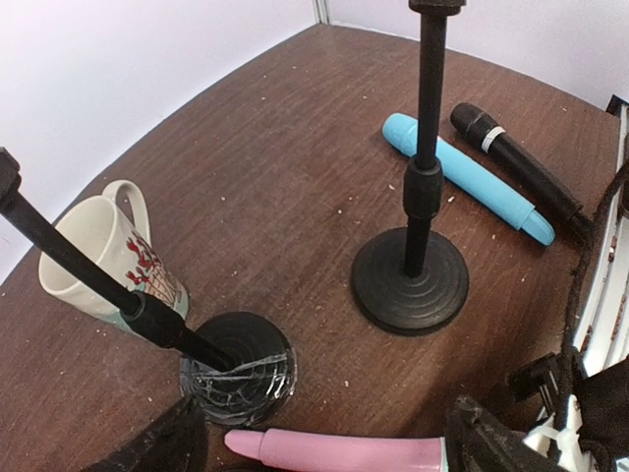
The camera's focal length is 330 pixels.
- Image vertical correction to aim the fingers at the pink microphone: down
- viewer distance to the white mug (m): 0.25
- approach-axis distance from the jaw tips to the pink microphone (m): 0.07
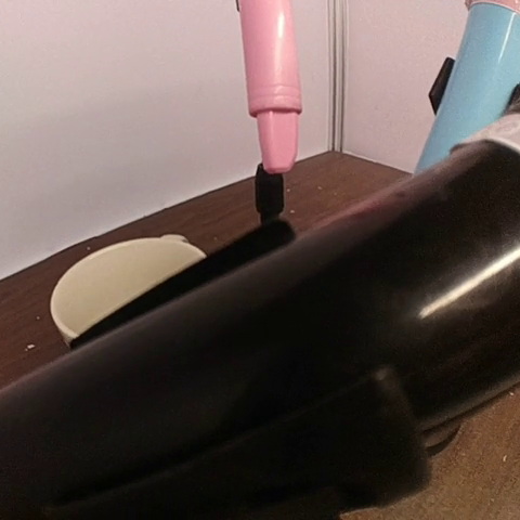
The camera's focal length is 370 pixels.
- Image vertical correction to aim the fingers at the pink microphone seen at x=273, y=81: up
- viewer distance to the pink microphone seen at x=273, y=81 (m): 0.18
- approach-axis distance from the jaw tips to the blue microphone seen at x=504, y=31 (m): 0.06
